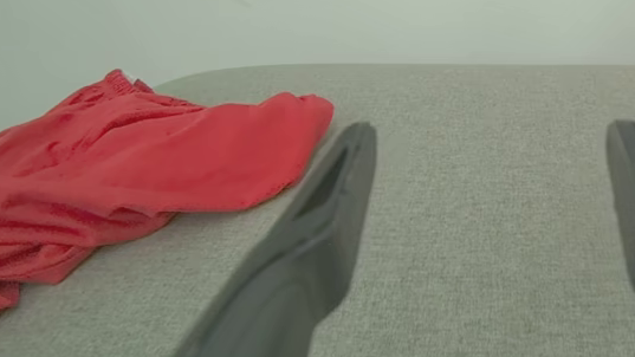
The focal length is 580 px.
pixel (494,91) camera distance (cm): 40
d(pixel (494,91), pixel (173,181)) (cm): 22
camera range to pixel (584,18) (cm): 56
